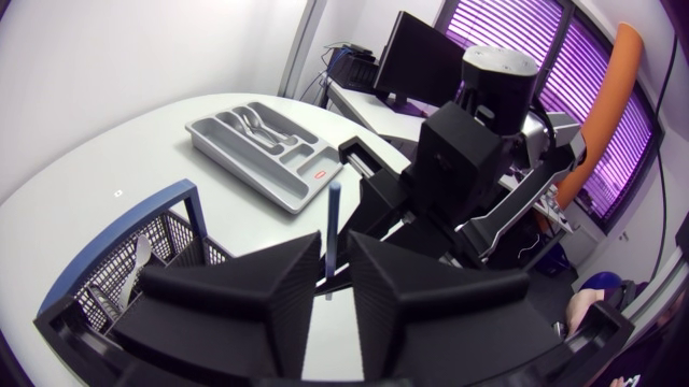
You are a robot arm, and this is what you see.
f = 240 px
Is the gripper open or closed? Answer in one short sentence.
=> The gripper's jaws are slightly open, with a narrow gap between them.
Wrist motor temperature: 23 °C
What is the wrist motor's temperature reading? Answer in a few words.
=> 23 °C
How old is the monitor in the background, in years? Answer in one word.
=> Unknown
Guess how far point [267, 220] is from the lens. Use cm.
=> About 46.1 cm.
How far back from the lens is the silvery cutlery @ [253, 126]? Use cm.
=> About 68.3 cm.
Please report the distance between the lens and point [406, 129]. Use cm.
=> About 118.2 cm.
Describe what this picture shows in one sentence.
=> A robot's wrist camera looks past black gripper jaws at a white table with a grey cutlery tray and a blue-rimmed mesh basket, with another robot arm, a monitor and purple-lit window blinds beyond.
